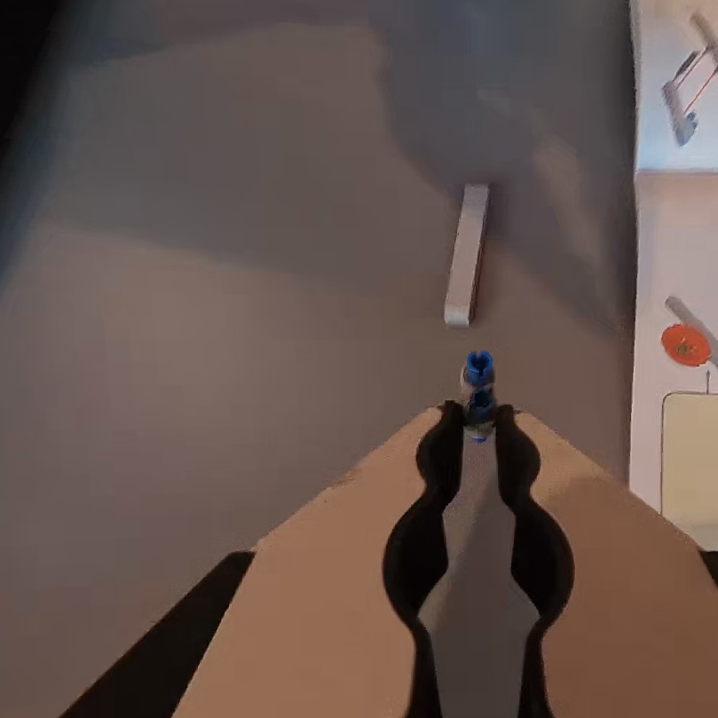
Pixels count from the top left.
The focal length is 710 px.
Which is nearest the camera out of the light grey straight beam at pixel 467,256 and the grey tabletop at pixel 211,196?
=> The light grey straight beam is nearer the lens.
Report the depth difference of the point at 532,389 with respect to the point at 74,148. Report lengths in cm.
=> -9.5 centimetres.
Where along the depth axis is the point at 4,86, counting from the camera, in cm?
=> About 31.8 centimetres from the camera.
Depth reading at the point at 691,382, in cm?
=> I'd say 20.2 centimetres.
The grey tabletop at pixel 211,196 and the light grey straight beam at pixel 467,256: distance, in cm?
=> 10.1 centimetres or so.
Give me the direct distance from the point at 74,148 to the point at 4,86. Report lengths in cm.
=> Close to 3.1 centimetres.
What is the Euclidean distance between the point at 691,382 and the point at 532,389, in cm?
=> Looks like 4.9 centimetres.
